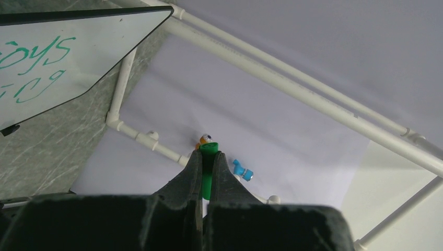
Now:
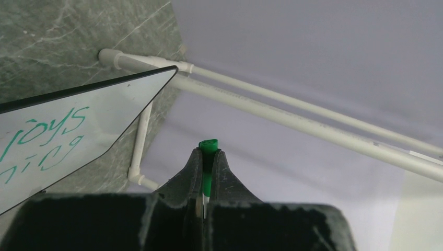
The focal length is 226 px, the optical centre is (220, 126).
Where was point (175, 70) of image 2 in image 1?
[170, 11]
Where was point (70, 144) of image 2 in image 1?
[50, 78]
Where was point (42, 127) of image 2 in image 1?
[23, 53]
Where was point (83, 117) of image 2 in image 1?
[68, 49]
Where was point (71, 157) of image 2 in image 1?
[50, 92]
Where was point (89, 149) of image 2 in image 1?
[68, 87]
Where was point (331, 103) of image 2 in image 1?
[317, 72]
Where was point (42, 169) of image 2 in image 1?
[18, 101]
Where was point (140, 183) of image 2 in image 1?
[118, 129]
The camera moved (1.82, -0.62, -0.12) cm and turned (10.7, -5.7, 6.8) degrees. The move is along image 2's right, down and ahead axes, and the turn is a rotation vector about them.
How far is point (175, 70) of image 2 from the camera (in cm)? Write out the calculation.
In image 1: (170, 11)
Lens distortion: small
With the camera's turn undone = (170, 11) rotated by (-10.7, 5.7, -6.8) degrees = (186, 66)
Disparity in x = 186 - 175 = 11 px
Pixels from centre = 186 - 220 = -34 px
Depth = (focal length · move right - pixels from centre · move ahead) / disparity = (226 · 1.82 - (-34) · (-0.12)) / 11 = (411.32 - 4.08) / 11 = 407.24 / 11 = 37.0 cm
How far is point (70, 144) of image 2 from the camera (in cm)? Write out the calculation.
In image 1: (50, 78)
Lens distortion: small
With the camera's turn undone = (50, 78) rotated by (-10.7, 5.7, -6.8) degrees = (83, 140)
Disparity in x = 83 - 70 = 13 px
Pixels from centre = 83 - 220 = -137 px
Depth = (focal length · move right - pixels from centre · move ahead) / disparity = (226 · 1.82 - (-137) · (-0.12)) / 13 = (411.32 - 16.44) / 13 = 394.88 / 13 = 30.4 cm
